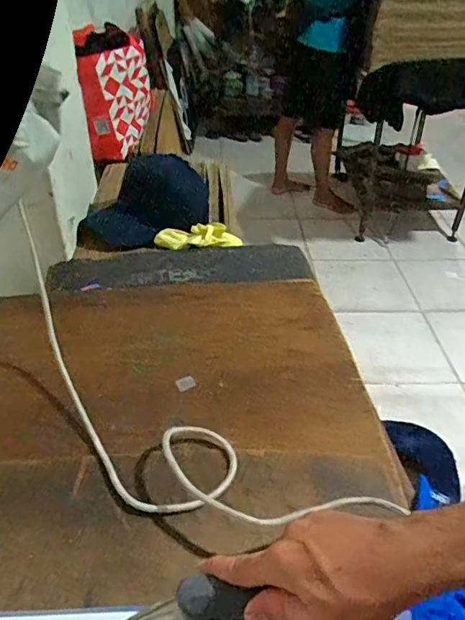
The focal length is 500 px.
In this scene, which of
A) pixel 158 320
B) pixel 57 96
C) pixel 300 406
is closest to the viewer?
pixel 57 96

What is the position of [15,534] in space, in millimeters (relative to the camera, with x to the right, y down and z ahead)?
(-219, 227, 501)

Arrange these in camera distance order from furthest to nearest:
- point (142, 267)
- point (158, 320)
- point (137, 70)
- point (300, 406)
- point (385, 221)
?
point (385, 221), point (137, 70), point (142, 267), point (158, 320), point (300, 406)

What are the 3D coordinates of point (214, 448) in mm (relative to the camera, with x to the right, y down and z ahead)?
(-20, 161, 576)

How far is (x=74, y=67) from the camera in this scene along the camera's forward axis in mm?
948

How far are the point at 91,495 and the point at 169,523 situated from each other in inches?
3.59

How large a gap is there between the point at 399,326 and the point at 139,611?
1753mm

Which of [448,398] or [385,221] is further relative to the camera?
[385,221]

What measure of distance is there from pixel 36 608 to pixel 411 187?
7.826 ft

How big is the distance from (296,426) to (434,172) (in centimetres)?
234.7

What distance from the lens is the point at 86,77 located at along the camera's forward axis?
1178 mm

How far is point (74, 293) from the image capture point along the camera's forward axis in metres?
0.799

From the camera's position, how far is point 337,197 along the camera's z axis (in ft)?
9.173

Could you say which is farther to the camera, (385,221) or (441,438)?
(385,221)

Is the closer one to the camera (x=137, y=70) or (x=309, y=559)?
(x=309, y=559)

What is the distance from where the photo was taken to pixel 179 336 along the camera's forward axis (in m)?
0.729

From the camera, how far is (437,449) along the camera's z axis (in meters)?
1.420

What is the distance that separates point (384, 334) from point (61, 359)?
1.554 metres

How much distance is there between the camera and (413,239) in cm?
266.4

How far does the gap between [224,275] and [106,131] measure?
649 millimetres

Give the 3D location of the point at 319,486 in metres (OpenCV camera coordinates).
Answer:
(0.097, 0.197, 0.552)

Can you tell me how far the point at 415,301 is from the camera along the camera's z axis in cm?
210.7

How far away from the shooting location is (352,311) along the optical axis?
2123 mm
